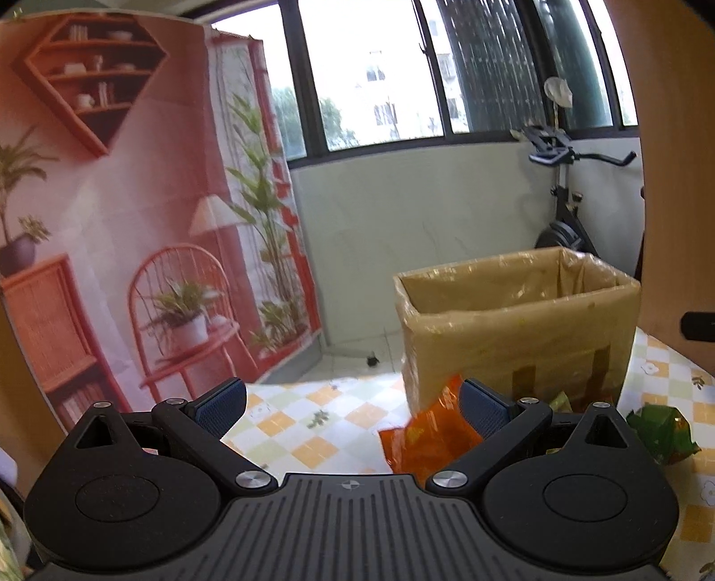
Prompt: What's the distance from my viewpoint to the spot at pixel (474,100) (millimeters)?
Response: 1604 mm

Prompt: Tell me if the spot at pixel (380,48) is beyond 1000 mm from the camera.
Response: yes

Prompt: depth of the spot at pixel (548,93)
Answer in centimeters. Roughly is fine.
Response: 141 cm

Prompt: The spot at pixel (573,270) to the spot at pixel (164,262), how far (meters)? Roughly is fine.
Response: 1.05 m

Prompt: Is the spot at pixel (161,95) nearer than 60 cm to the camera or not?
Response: no

